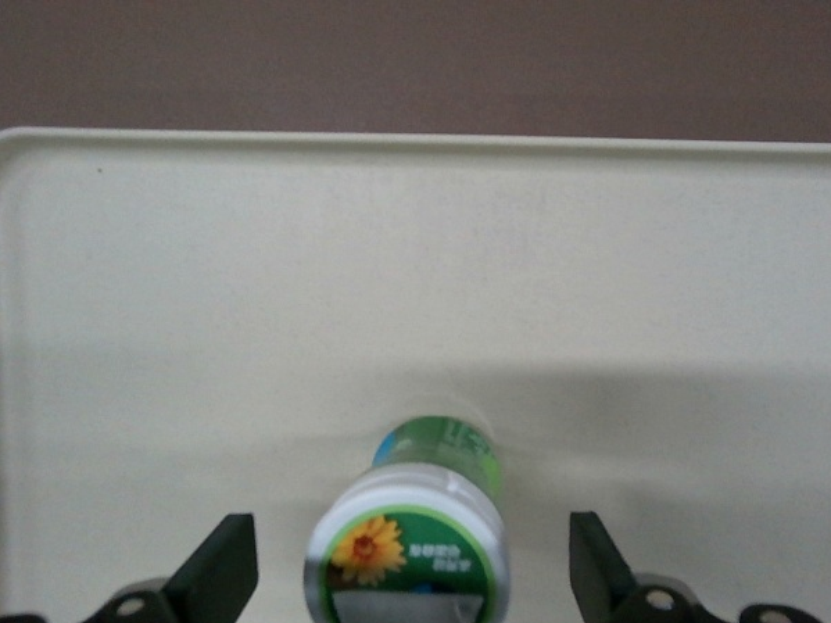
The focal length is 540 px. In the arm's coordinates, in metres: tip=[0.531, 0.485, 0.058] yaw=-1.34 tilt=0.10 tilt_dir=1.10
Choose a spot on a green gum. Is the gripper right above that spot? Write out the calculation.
Green gum: at (408, 564)
Where the gripper would land: (415, 517)
Gap right in the image ≈ 0.001 m
Gap up in the image ≈ -0.004 m
Image right, in the arm's axes = (cos(yaw), sin(yaw)) = (cos(-1.34), sin(-1.34)) = (0.229, -0.973)
Image up, in the arm's axes = (-sin(yaw), cos(yaw)) = (0.973, 0.229)
Move = gap right · image right + gap up · image up = 0.001 · (0.229, -0.973) + (-0.004) · (0.973, 0.229) = (-0.004, -0.002) m
New position = tip + move = (0.531, 0.485) + (-0.004, -0.002) = (0.527, 0.483) m
Distance to move = √((-0.004)² + (-0.002)²) = 0.004 m
Lined up (within 0.02 m)? 0.004 < 0.02, so yes
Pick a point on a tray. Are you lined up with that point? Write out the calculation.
Tray: at (139, 278)
Where the gripper would land: (415, 517)
Gap right in the image ≈ -0.123 m
Gap up in the image ≈ 0.074 m
Image right, in the arm's axes = (cos(yaw), sin(yaw)) = (cos(-1.34), sin(-1.34)) = (0.229, -0.973)
Image up, in the arm's axes = (-sin(yaw), cos(yaw)) = (0.973, 0.229)
Move = gap right · image right + gap up · image up = -0.123 · (0.229, -0.973) + 0.074 · (0.973, 0.229) = (0.044, 0.137) m
New position = tip + move = (0.531, 0.485) + (0.044, 0.137) = (0.575, 0.622) m
Distance to move = √(0.044² + 0.137²) = 0.144 m
Lined up (within 0.02 m)? 0.144 ≥ 0.02, so no
